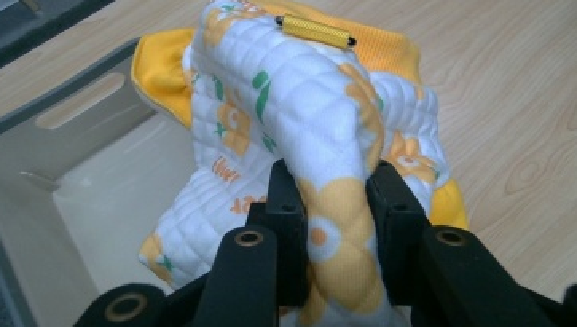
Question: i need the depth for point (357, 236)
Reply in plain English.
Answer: It's roughly 8.0 centimeters from the lens.

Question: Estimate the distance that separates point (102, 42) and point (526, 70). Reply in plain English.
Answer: I'd say 47.8 centimeters.

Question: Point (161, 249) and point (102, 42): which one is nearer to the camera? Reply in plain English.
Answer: Point (161, 249) is nearer the lens.

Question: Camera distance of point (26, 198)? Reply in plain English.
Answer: I'd estimate 30.5 centimeters.

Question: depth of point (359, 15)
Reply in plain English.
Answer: Around 39.9 centimeters.

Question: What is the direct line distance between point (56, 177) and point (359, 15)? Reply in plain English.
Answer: Roughly 36.7 centimeters in a straight line.

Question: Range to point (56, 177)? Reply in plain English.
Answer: I'd say 34.3 centimeters.

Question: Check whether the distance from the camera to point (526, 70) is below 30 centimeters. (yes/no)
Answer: No.

